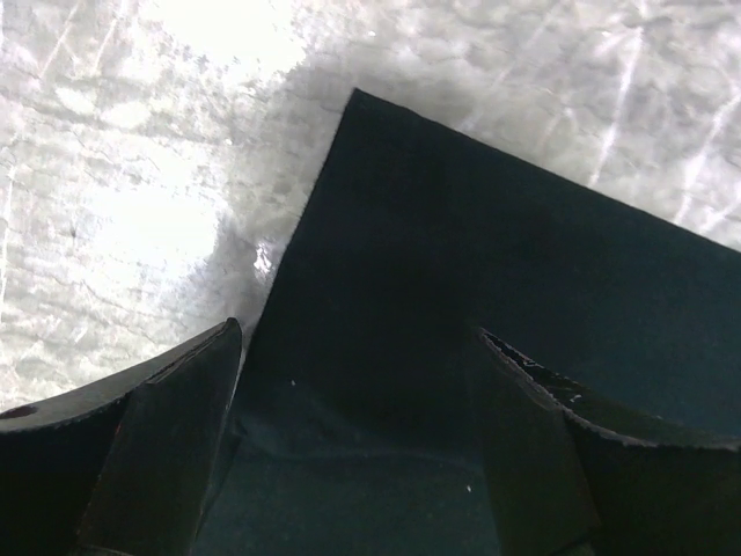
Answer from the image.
Check the distance from my fingertips to the black cloth at (431, 236). (Unit: m)

0.041 m

